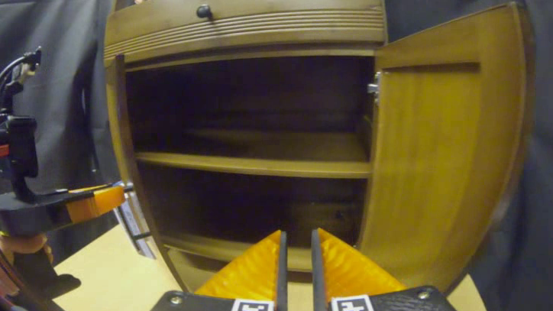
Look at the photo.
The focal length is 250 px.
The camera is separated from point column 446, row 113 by 136 mm.
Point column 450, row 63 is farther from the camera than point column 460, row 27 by 24 mm.
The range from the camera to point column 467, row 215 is 113 mm.
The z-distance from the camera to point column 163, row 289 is 455 mm.
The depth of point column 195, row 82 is 560 mm.
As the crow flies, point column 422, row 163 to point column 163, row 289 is 597 mm.
